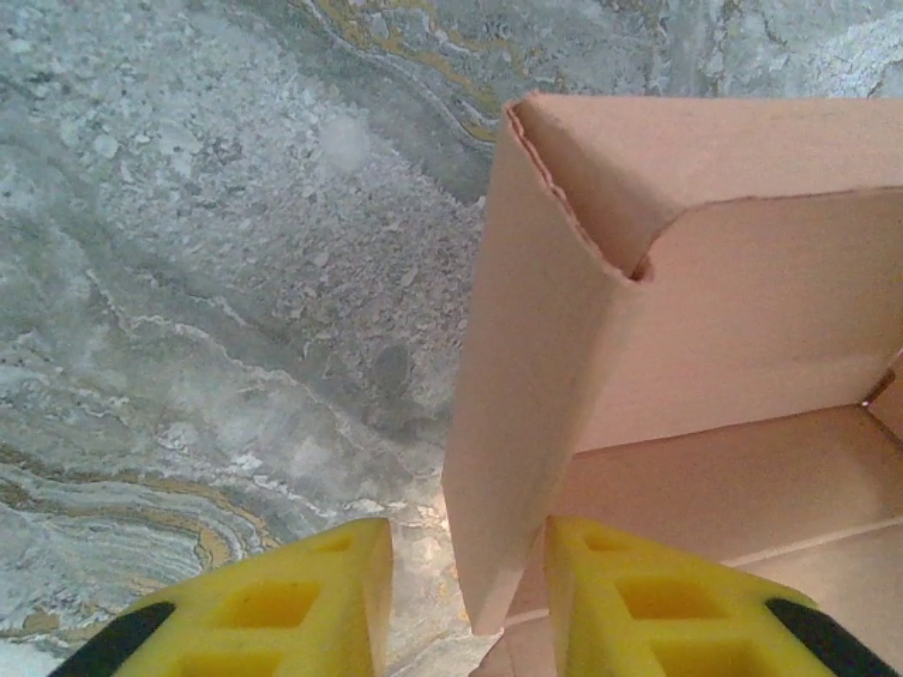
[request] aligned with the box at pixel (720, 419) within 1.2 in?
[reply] No
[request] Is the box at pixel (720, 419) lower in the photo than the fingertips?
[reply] No
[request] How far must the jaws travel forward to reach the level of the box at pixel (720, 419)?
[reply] 6.5 cm
